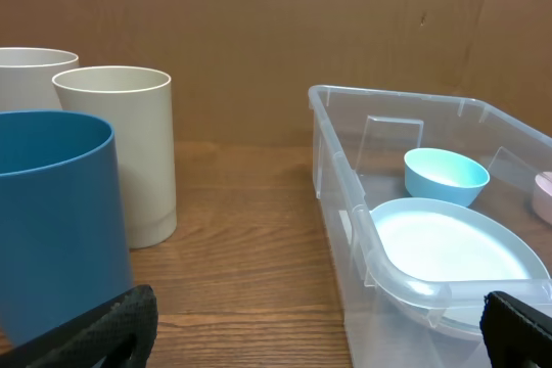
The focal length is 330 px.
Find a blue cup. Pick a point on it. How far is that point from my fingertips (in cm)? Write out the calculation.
Where the fingertips would meet: at (318, 302), depth ~ 9.5 cm
Blue cup: at (438, 168), depth ~ 50.0 cm
Forward = object depth - fingertip depth = 50.0 - 9.5 = 40.5 cm
Right of the fingertips ~ 17.5 cm
Down from the fingertips ~ -5.9 cm
Straight-line distance = sqrt(forward**2 + right**2 + down**2) = sqrt(40.5**2 + 17.5**2 + (-5.9)**2) = 44.5 cm
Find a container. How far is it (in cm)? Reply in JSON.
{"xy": [374, 124], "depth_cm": 50.3}
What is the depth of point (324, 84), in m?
0.575
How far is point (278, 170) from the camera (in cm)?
53.1
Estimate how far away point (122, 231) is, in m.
0.228
